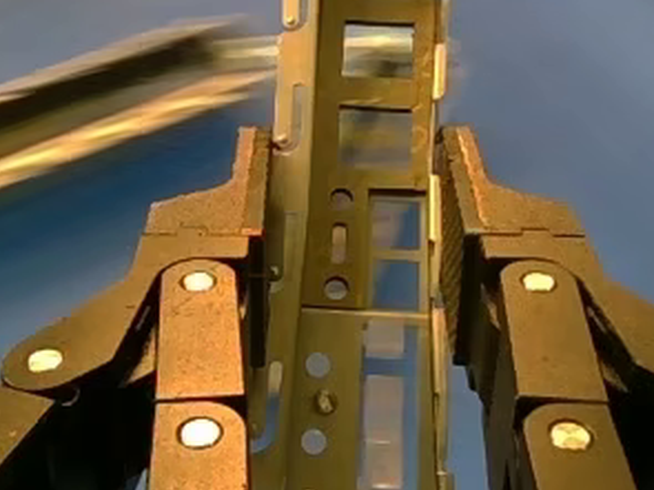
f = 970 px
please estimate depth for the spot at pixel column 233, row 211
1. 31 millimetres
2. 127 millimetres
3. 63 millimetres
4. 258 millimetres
2.
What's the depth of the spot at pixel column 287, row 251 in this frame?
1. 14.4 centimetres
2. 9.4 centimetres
1.
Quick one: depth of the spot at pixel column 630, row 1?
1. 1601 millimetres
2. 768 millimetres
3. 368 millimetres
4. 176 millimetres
3.
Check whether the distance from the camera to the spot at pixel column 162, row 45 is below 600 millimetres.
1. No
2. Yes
2.
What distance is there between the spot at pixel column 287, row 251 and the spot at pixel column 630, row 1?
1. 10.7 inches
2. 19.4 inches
1.
